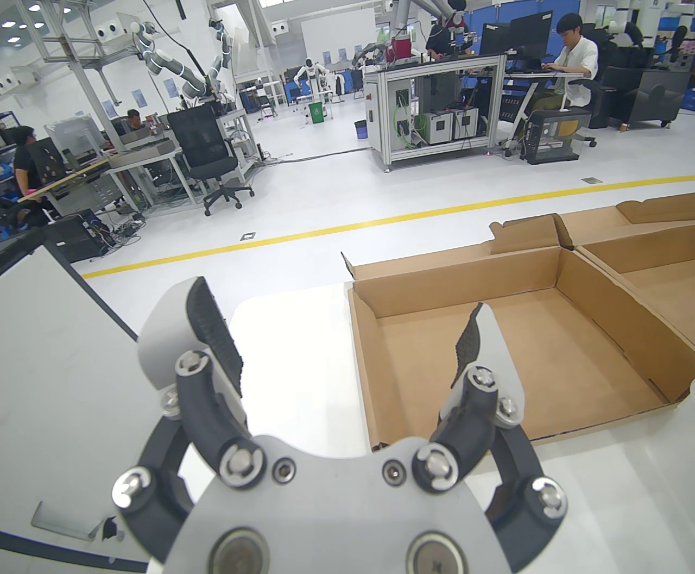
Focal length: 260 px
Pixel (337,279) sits 173cm from the camera.
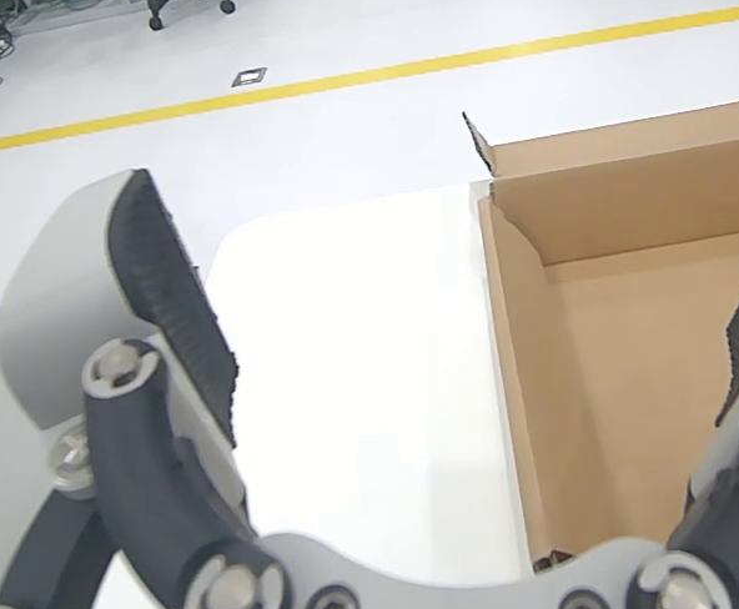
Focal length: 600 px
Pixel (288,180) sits 188cm from the camera.
